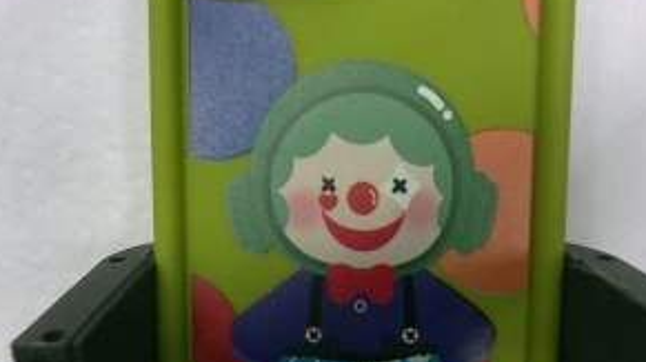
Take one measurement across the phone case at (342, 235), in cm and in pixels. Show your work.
Physical size ≈ 6.8 cm
Opposite edges: (156, 235), (562, 235)
Apparent size = 562 − 156 = 406 px
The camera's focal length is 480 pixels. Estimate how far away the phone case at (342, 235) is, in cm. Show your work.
Distance from the camera = focal length × physical size ÷ apparent size = 480 × 6.8 ÷ 406 = 8.0 cm
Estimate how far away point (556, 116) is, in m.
0.079
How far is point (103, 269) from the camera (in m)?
0.079
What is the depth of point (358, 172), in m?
0.080
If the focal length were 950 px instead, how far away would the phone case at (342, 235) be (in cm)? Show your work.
Distance from the camera = focal length × physical size ÷ apparent size = 950 × 6.8 ÷ 406 = 15.9 cm
